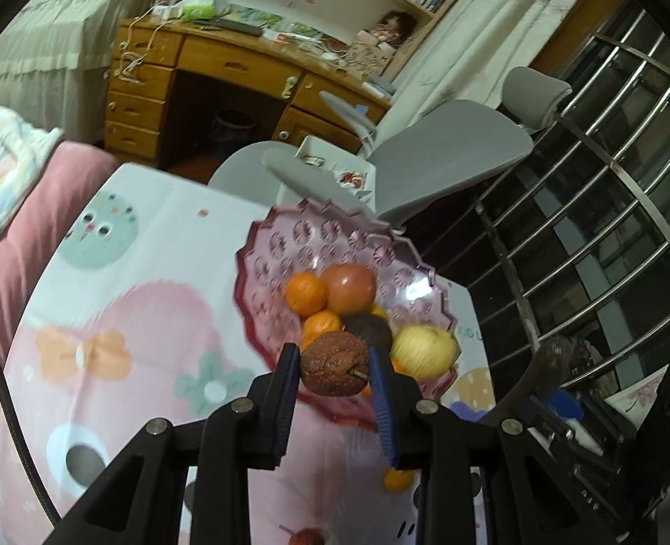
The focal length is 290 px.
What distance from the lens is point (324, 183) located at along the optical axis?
1.523 ft

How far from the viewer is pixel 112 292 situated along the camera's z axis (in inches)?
8.72

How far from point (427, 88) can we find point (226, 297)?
84.5cm

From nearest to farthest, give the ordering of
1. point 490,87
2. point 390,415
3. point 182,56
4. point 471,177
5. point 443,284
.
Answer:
1. point 390,415
2. point 471,177
3. point 443,284
4. point 490,87
5. point 182,56

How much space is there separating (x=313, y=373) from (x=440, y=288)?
0.297 metres

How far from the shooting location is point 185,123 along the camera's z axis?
1132 mm

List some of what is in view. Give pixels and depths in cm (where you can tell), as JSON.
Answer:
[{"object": "dark fruit", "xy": [369, 330], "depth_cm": 28.5}, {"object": "reddish round fruit", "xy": [349, 288], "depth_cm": 30.2}, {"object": "table", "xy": [154, 225], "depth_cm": 28.7}, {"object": "rough reddish-brown fruit", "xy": [335, 364], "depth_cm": 10.9}, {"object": "pale yellow fruit", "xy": [425, 347], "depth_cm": 25.5}, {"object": "small red fruit", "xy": [306, 543]}]

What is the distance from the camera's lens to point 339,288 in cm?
30.3

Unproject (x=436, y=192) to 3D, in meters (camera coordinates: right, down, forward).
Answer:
(0.191, -0.150, 0.503)

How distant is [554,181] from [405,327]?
60.2 cm

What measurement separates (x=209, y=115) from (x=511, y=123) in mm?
1380

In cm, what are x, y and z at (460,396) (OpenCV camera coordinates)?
(18.5, 18.0, 36.5)

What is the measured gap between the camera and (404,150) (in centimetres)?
72.2

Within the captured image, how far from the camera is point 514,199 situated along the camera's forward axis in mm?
643

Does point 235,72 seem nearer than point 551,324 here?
No

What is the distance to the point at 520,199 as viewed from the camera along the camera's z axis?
61.7 cm

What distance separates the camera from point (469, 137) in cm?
54.0

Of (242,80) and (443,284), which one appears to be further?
(242,80)
